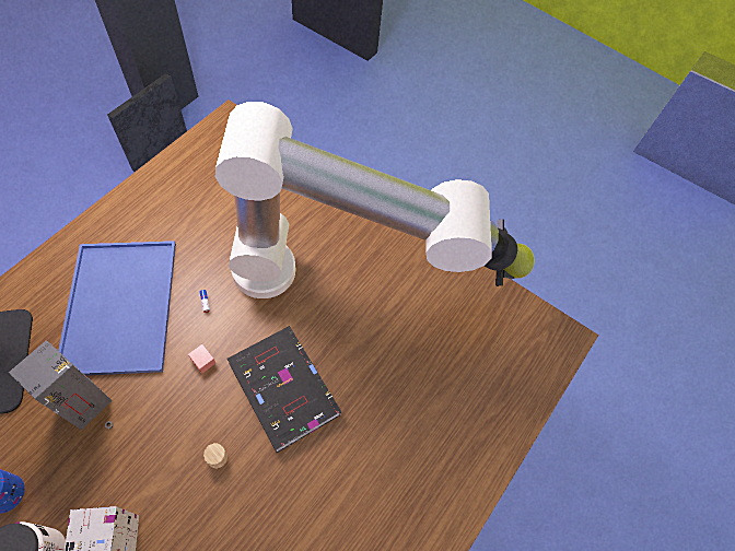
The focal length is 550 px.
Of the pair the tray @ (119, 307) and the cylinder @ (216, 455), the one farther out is the tray.
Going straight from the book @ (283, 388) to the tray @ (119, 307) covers 0.401 m.
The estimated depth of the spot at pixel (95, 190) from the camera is 2.357 m.
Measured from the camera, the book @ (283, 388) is 1.066 m away.
